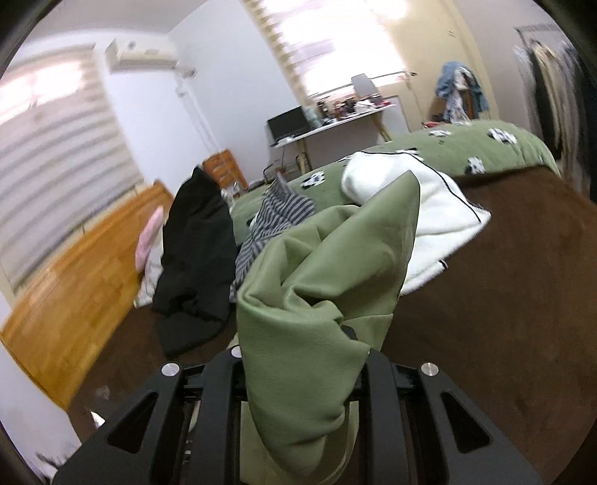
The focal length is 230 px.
From the camera, how far is the spot at pixel [477, 275]?
1. 73 centimeters 2. 151 centimeters 3. 312 centimeters 4. 35 centimeters
4. 35 centimeters
Which of the spot at pixel [394, 161] and the spot at pixel [111, 207] is the camera farther from?
1. the spot at pixel [111, 207] 2. the spot at pixel [394, 161]
1. the spot at pixel [111, 207]
Check whether the distance from the camera to the spot at pixel [448, 181] is below 100 centimeters.
1. Yes 2. No
1. Yes
